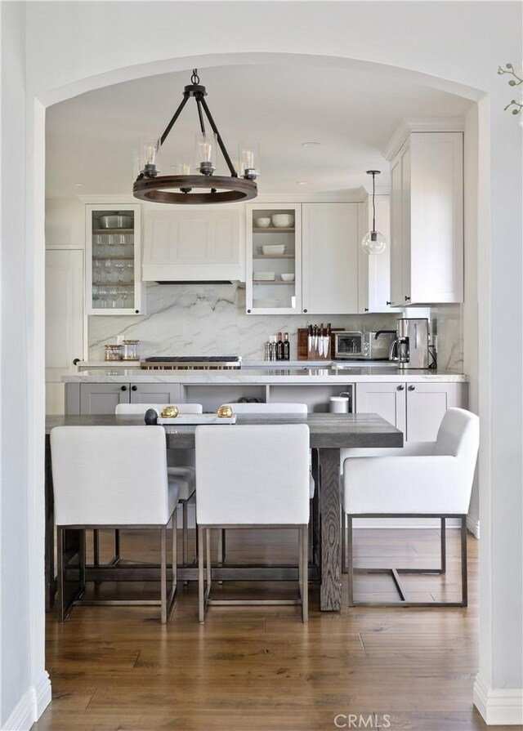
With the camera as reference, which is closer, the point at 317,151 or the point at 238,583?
the point at 238,583

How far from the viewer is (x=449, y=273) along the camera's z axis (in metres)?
4.71

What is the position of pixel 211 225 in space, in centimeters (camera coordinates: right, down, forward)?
(-50, -139, 708)

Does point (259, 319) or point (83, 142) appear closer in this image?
point (83, 142)

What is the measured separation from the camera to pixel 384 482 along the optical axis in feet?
10.4

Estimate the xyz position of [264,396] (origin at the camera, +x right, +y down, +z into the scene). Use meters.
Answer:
(0.02, 0.22, 5.03)

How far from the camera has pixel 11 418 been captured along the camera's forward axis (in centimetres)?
212

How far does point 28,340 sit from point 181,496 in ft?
4.98

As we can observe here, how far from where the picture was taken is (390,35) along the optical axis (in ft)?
7.49

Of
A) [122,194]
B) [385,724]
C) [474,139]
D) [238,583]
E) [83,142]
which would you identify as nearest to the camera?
[385,724]

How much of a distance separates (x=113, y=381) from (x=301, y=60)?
9.67 ft

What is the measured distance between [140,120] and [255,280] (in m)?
2.68

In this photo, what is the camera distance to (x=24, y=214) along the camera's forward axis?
2221 millimetres

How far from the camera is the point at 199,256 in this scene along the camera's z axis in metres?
7.05

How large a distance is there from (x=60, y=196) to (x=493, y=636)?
6214 mm

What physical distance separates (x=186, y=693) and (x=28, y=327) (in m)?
1.32

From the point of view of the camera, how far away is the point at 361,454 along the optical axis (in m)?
4.22

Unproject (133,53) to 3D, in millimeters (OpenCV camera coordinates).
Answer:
(-405, -988, 2264)

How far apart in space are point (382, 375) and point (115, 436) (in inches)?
88.9

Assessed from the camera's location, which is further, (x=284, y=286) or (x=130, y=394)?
(x=284, y=286)

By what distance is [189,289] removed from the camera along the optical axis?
24.8 ft

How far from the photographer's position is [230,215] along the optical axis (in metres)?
7.09

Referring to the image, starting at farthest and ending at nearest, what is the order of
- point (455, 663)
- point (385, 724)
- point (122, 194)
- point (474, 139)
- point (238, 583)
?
point (122, 194) → point (474, 139) → point (238, 583) → point (455, 663) → point (385, 724)
